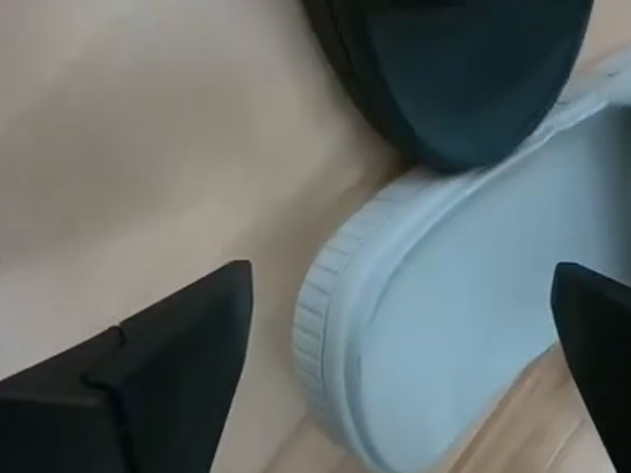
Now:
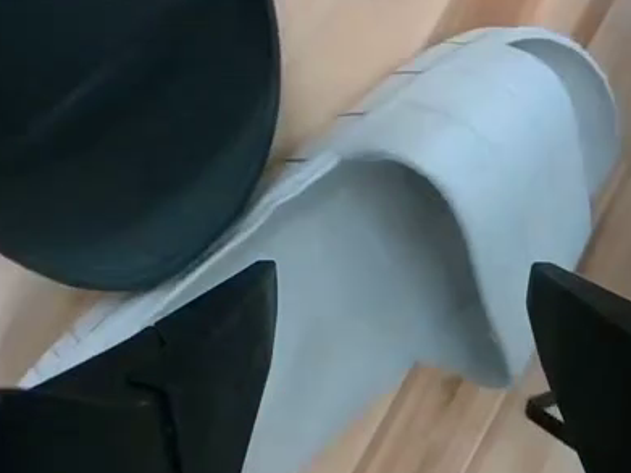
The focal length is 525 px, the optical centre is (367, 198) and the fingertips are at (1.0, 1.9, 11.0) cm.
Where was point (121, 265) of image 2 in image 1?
[449, 144]
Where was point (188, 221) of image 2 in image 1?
[499, 124]
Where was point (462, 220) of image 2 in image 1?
out of view
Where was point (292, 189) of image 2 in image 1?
[569, 120]
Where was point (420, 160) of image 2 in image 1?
out of view
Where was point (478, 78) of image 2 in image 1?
out of view
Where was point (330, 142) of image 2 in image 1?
[589, 91]
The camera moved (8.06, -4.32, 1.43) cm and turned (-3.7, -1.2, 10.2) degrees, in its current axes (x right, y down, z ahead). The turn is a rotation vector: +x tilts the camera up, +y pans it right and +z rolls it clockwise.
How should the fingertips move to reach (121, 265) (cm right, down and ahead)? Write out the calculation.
In image 1: (449, 144)
Lens distortion: small
With the camera's turn undone = (449, 144) rotated by (3.7, 1.2, -10.2) degrees = (447, 95)
Shift in x = 447 - 121 = 326 px
Pixels from centre = 447 - 367 = 80 px
Depth = (focal length * move right - pixels from centre * move ahead) / shift = (525 * 8.06 - 80 * 1.43) / 326 = (4231.5 - 114.4) / 326 = 4117.1 / 326 = 12.6 cm
Right of the camera = (x - centre x) * depth / focal length = (121 - 367) * 12.6 / 525 = -5.9 cm
Down from the camera = (y - centre y) * depth / focal length = (265 - 198) * 12.6 / 525 = 1.6 cm
Offset = (right, down, depth) - fingertips = (-5.9, 1.6, 12.6) - (1.0, 1.9, 11.0) = (-6.9, -0.3, 1.6) cm
If I closed now, would that point be between the fingertips? no
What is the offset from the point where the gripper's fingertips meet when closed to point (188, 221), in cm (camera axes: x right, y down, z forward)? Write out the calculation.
In image 1: (499, 124)
Lens distortion: small
With the camera's turn undone = (499, 124) rotated by (3.7, 1.2, -10.2) degrees = (494, 65)
Shift in x = 494 - 188 = 306 px
Pixels from centre = 494 - 367 = 127 px
Depth = (focal length * move right - pixels from centre * move ahead) / shift = (525 * 8.06 - 127 * 1.43) / 306 = (4231.5 - 181.61) / 306 = 4049.89 / 306 = 13.2 cm
Right of the camera = (x - centre x) * depth / focal length = (188 - 367) * 13.2 / 525 = -4.5 cm
Down from the camera = (y - centre y) * depth / focal length = (221 - 198) * 13.2 / 525 = 0.6 cm
Offset = (right, down, depth) - fingertips = (-4.5, 0.6, 13.2) - (1.0, 1.9, 11.0) = (-5.5, -1.3, 2.2) cm
If I closed now, would that point be between the fingertips? no
